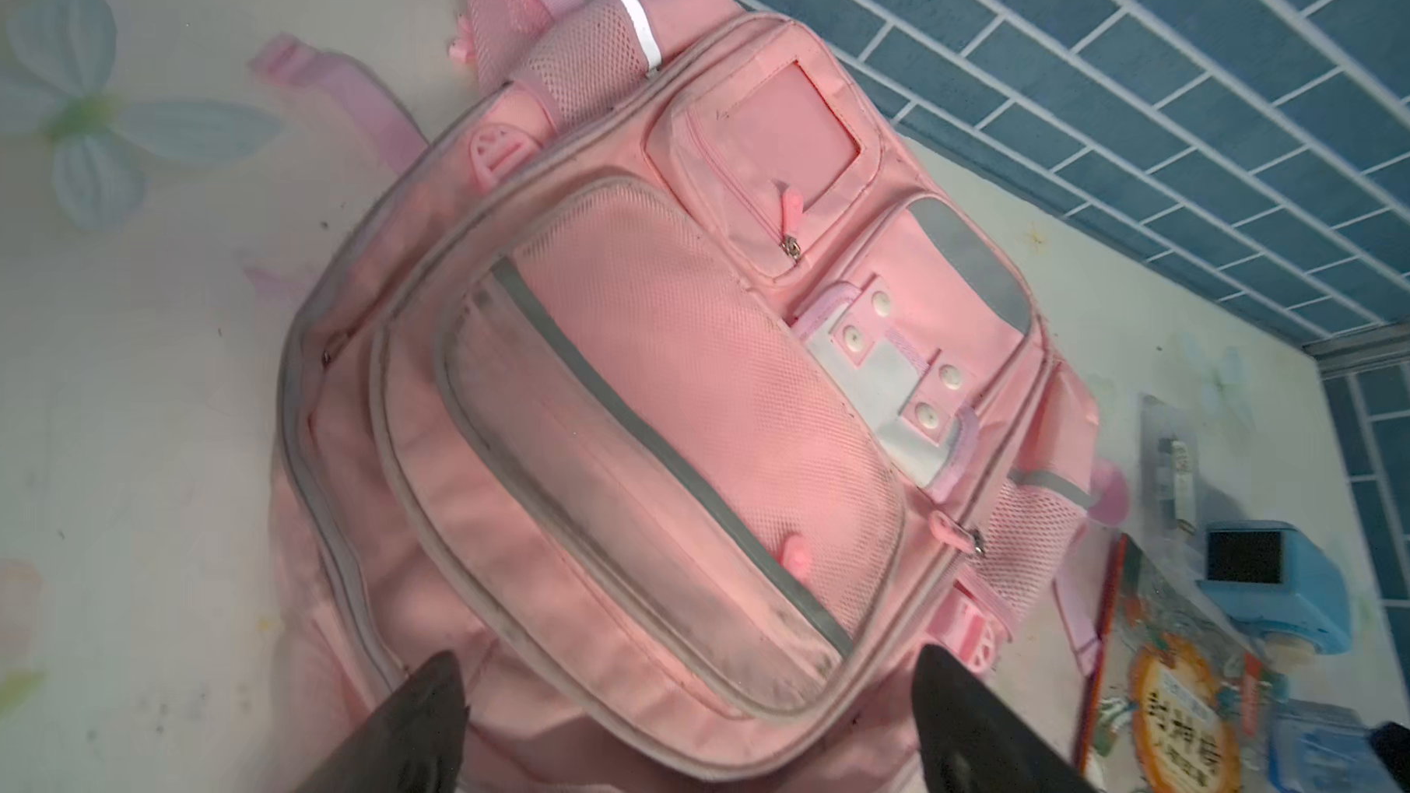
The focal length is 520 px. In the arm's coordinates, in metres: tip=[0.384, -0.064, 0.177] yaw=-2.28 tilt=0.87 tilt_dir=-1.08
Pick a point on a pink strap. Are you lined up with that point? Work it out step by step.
Pink strap: pixel (285, 64)
Spot straight below the gripper: (555, 615)
Error right in the picture: about -0.142 m
Error up in the picture: about 0.242 m
Picture right, in the arm's axes = (cos(yaw), sin(yaw)) = (cos(-2.28), sin(-2.28)) = (-0.651, -0.759)
Picture up, in the arm's axes = (-sin(yaw), cos(yaw)) = (0.759, -0.651)
Move = error right * picture right + error up * picture up = -0.142 * (-0.651, -0.759) + 0.242 * (0.759, -0.651) = (0.276, -0.050) m
Goal = tip + move = (0.384, -0.064) + (0.276, -0.050) = (0.660, -0.114) m
Length of the move = sqrt(0.276^2 + (-0.050)^2) = 0.280 m
Lined up (within 0.02 m)? 0.280 >= 0.02, so no
